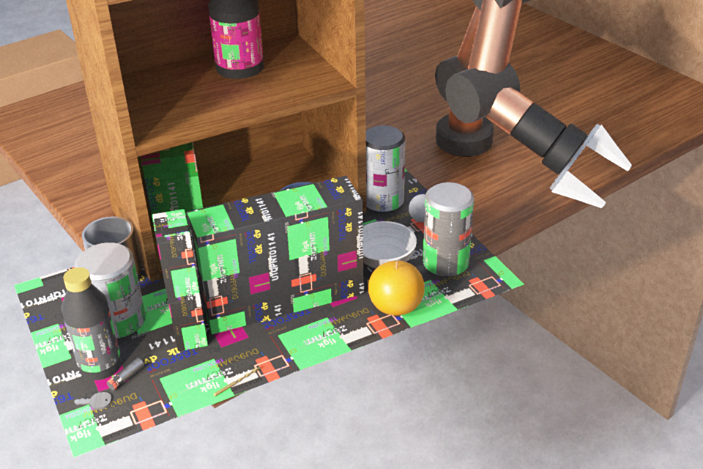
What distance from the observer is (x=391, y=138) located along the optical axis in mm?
1363

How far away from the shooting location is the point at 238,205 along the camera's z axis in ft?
3.831

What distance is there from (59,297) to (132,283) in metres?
0.163

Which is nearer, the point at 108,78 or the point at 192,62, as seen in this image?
the point at 108,78

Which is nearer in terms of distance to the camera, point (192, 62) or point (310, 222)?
point (310, 222)

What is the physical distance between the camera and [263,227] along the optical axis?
1143 millimetres

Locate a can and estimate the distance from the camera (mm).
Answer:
(116, 284), 1157 mm

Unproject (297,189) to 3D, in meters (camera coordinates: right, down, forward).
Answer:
(-0.070, -0.059, 1.193)

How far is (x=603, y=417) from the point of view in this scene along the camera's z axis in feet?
7.160

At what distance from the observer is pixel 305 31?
139.1 cm

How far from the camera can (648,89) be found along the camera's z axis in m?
1.714

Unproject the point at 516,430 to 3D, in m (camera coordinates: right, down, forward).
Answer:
(0.388, 0.461, 2.156)

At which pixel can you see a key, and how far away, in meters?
(97,401), 1.123 meters

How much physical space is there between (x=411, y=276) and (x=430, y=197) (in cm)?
11.6

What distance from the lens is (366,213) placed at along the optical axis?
4.665 feet

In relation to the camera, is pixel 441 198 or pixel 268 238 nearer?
pixel 268 238

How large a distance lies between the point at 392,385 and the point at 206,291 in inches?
46.47

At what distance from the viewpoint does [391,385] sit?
227.6 cm

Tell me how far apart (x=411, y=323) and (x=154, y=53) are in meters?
0.541
